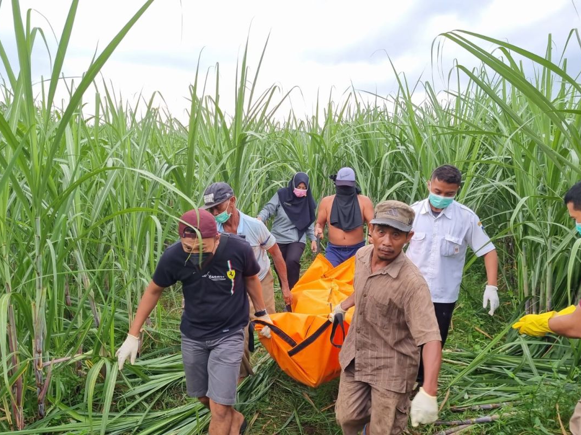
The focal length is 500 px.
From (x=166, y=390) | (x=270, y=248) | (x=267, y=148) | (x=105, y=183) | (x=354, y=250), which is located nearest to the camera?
(x=105, y=183)

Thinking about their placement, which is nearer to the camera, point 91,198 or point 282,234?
point 91,198

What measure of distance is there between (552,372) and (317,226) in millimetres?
2308

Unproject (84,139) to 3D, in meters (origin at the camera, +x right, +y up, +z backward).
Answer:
(-1.45, 0.55, -3.49)

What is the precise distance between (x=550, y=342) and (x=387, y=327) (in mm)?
1538

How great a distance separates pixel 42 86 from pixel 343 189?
99.1 inches

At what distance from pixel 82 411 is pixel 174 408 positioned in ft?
1.56

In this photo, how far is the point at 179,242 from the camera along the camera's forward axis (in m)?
2.49

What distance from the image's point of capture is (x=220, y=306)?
2499 mm

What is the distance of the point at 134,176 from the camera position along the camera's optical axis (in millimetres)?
3024

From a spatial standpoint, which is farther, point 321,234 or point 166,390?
point 321,234

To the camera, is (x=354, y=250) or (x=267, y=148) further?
(x=267, y=148)

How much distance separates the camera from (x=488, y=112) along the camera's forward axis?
3576 mm

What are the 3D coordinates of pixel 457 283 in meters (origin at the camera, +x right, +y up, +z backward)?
(1.02, -0.40, -3.03)

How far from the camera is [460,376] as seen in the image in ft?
8.48

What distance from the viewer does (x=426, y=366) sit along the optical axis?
6.37ft

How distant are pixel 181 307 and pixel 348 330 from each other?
2340 millimetres

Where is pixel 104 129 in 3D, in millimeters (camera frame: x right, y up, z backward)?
(-1694, 803, -4516)

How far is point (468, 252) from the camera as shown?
4.48 m

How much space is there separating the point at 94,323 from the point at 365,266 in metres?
1.81

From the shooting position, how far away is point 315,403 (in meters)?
2.98

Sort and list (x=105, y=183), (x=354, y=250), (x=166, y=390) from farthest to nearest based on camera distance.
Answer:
(x=354, y=250) > (x=166, y=390) > (x=105, y=183)

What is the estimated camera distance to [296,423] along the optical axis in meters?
2.79
